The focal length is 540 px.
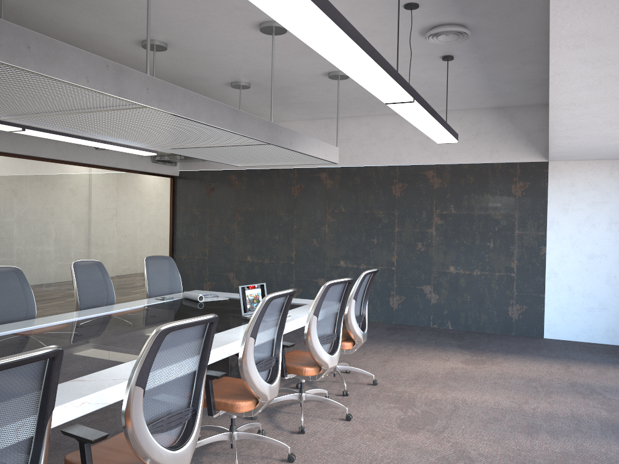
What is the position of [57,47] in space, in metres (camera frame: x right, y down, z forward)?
(-1.27, -0.93, 2.70)

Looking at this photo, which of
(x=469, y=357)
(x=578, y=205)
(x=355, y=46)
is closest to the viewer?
(x=355, y=46)

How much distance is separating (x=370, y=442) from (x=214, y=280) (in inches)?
256

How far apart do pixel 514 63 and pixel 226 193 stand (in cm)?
566

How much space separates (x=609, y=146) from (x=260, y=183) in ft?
18.1

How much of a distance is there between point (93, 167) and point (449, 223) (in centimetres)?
566

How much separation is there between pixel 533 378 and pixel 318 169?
4.87m

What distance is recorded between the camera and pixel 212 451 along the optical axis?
12.2 feet

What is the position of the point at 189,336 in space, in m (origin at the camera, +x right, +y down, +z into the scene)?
(-0.57, 0.49, 2.53)

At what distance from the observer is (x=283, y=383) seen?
531 cm

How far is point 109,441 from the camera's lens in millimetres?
2756

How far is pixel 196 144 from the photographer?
5.05 meters

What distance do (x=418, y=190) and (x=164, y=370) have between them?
656 cm

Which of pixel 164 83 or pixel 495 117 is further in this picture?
pixel 495 117

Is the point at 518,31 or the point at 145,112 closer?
the point at 145,112

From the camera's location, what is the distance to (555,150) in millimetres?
6540

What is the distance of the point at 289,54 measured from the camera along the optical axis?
561 centimetres

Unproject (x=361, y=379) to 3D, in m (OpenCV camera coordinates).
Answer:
(0.53, 1.51, 5.48)

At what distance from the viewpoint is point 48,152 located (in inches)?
300

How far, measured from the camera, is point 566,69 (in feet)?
10.5

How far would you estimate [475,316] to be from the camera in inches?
319

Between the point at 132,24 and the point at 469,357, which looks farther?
the point at 469,357

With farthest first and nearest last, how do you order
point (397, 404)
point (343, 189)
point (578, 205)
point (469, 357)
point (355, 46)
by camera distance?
point (343, 189), point (578, 205), point (469, 357), point (397, 404), point (355, 46)
